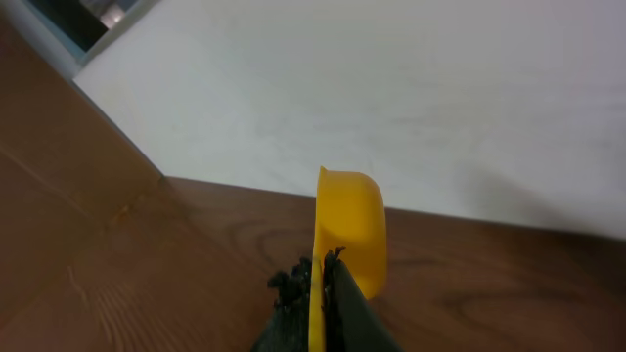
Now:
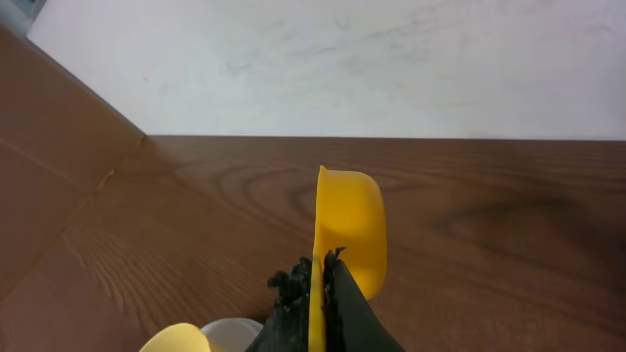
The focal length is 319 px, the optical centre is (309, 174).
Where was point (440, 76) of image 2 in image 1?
[456, 163]
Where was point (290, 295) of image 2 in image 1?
on the gripper
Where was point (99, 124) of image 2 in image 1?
[121, 162]
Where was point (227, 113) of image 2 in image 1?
[248, 168]
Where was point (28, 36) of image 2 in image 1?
[74, 80]
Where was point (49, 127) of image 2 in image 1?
[75, 162]
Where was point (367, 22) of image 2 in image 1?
[391, 111]
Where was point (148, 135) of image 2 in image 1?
[166, 176]
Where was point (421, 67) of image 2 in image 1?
[438, 153]
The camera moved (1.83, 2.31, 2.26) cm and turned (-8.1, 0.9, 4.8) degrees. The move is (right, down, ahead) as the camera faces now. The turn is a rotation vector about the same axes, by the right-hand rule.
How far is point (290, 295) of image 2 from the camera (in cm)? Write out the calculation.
Match in image 1: it moves with the camera, so can't triangulate
Estimated depth ~ 7.7 cm
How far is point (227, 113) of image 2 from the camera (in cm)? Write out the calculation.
Match in image 1: (248, 168)
Lens distortion: small
With the camera's turn undone = (248, 168) rotated by (8.1, -0.9, -4.8) degrees = (240, 128)
Parallax in y = 128 - 113 = 15 px
Pixels from centre = 128 - 174 = -46 px
Depth = (focal length * move down - pixels from centre * move ahead) / parallax = (319 * 2.31 - (-46) * 2.26) / 15 = (736.89 - (-103.96)) / 15 = 840.85 / 15 = 56.1 cm
